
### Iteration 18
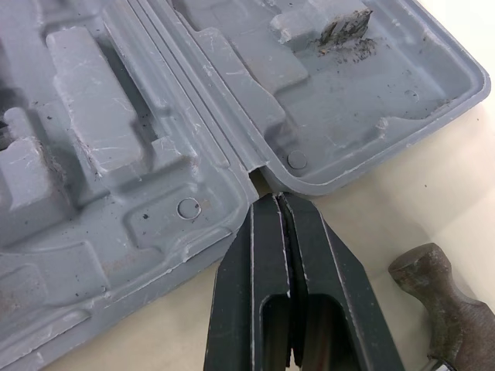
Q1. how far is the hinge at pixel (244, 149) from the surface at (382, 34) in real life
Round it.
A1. 5in

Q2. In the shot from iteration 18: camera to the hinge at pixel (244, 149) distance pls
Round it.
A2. 4in

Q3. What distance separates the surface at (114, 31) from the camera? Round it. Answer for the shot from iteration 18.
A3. 5in


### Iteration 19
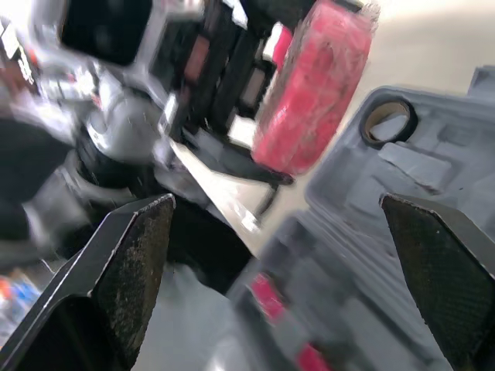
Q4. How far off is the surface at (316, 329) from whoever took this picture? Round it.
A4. 8in

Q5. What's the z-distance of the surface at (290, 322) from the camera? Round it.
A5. 9in

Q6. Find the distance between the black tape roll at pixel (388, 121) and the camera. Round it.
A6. 10in

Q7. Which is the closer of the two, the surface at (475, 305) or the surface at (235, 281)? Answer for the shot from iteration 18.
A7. The surface at (235, 281)


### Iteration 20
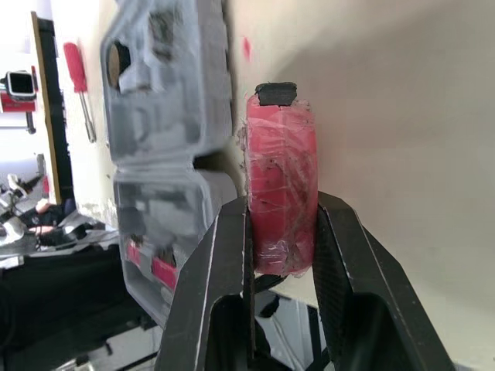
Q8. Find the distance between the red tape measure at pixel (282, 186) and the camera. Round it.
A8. 3in

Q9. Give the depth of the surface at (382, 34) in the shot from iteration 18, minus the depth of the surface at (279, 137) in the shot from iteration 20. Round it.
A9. 3in

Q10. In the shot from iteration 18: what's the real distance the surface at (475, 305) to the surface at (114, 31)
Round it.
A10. 7in

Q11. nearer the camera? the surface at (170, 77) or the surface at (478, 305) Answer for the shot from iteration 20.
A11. The surface at (478, 305)

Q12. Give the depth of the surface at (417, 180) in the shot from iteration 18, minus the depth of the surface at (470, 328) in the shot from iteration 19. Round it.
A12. 3in

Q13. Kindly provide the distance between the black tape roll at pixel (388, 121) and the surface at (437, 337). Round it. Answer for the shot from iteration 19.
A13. 8in

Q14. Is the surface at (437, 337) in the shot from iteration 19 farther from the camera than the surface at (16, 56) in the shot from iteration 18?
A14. No

